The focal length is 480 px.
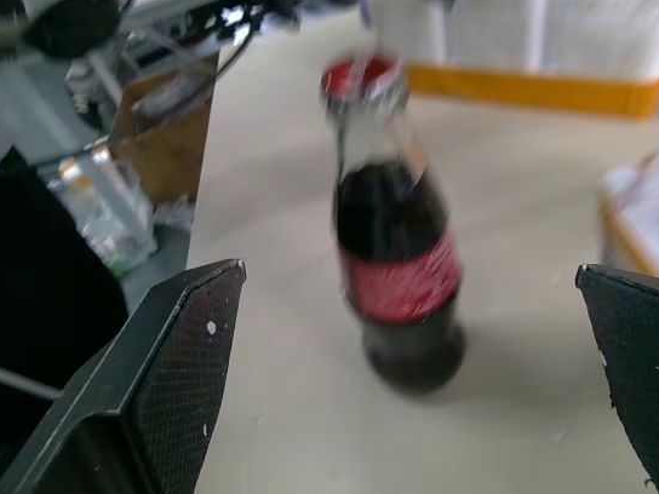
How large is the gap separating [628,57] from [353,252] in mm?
292

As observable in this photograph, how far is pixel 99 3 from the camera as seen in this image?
0.978 ft

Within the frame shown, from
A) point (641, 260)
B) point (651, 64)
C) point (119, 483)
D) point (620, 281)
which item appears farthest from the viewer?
point (651, 64)

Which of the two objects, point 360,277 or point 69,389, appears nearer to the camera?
point 69,389

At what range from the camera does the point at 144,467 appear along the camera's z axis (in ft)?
0.199

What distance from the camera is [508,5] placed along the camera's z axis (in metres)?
0.371

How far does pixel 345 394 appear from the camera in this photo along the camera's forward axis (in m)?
0.271

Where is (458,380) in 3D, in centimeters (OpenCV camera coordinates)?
(7.1, 7.3, 25.9)

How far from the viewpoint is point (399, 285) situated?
0.201 meters

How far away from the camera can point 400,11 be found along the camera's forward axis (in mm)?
420

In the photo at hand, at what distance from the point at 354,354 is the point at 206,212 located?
0.210 meters

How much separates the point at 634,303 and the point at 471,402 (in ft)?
0.611

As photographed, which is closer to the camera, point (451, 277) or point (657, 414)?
point (657, 414)

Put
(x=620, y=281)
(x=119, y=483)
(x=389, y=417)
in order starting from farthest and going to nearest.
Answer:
1. (x=389, y=417)
2. (x=620, y=281)
3. (x=119, y=483)

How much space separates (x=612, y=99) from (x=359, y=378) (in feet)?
0.963

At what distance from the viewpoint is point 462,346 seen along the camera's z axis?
0.267m

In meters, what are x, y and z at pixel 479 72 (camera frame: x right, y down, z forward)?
(0.131, -0.152, 0.412)

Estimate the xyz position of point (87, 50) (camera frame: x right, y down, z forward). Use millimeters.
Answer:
(-160, -131, 318)

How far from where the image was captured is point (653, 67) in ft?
1.127

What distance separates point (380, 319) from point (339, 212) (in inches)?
2.09

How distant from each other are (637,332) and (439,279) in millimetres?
129

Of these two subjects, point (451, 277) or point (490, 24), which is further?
point (490, 24)

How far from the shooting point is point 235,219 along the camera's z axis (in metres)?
0.405
